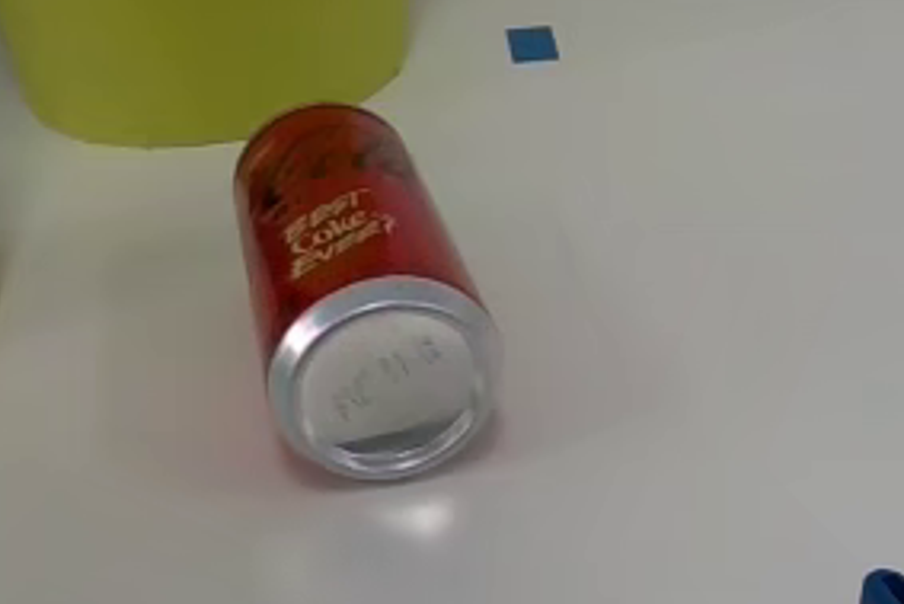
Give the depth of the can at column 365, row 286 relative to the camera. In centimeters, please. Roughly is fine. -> Depth: 27cm.
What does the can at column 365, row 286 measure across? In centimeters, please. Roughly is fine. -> I'd say 5cm.
